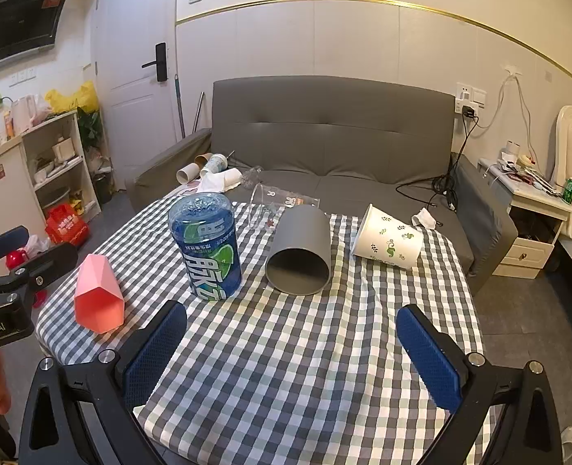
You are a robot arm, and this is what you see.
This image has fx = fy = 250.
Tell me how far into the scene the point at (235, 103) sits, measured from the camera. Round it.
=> Approx. 109 cm
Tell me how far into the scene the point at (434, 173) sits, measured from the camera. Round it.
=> Approx. 95 cm
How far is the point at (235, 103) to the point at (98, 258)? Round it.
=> Approx. 106 cm
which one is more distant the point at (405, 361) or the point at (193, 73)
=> The point at (193, 73)
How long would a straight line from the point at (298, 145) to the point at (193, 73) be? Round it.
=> Approx. 76 cm
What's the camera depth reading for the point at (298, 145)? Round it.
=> Approx. 109 cm
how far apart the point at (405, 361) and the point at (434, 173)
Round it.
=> Approx. 100 cm
